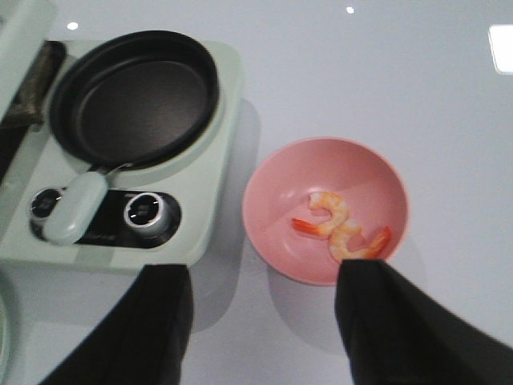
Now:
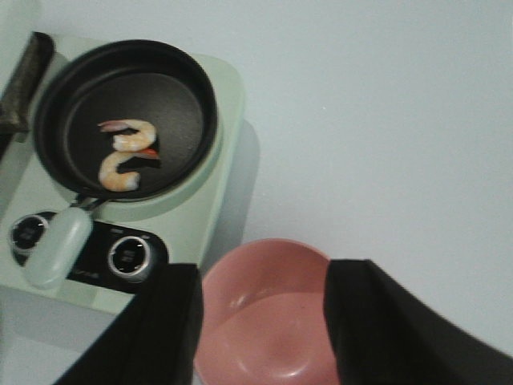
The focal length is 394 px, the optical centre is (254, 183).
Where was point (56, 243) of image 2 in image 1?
[73, 199]
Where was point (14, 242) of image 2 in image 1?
[33, 212]
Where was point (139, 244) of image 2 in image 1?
[153, 199]
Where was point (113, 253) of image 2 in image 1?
[128, 209]
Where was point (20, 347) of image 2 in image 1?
[40, 326]
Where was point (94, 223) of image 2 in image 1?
[109, 188]
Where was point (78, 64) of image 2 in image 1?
[90, 58]
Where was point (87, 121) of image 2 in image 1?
[98, 107]
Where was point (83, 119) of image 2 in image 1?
[95, 106]
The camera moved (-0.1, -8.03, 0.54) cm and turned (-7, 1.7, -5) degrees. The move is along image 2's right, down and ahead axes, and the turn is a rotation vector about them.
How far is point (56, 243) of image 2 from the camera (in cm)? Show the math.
Same point in image 1: (73, 199)
Lens distortion: small
Corrected for the turn = (73, 199) rotated by (7, -1.7, 5) degrees = (59, 134)
Disparity in y = 134 − 243 = -109 px
Pixels from centre = 134 − 183 = -49 px
Depth = (focal length × move down − pixels from centre × move ahead) ÷ disparity = (394 × (-8.03) − (-49) × 0.54) ÷ (-109) = (-3163.82 − (-26.46)) ÷ (-109) = -3137.36 ÷ (-109) = 28.8 cm
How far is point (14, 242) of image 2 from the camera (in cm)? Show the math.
Same point in image 1: (33, 212)
Lens distortion: small
Corrected for the turn = (33, 212) rotated by (7, -1.7, 5) degrees = (17, 144)
Disparity in y = 144 − 242 = -98 px
Pixels from centre = 144 − 183 = -39 px
Depth = (focal length × move down − pixels from centre × move ahead) ÷ disparity = (394 × (-8.03) − (-39) × 0.54) ÷ (-98) = (-3163.82 − (-21.06)) ÷ (-98) = -3142.76 ÷ (-98) = 32.1 cm
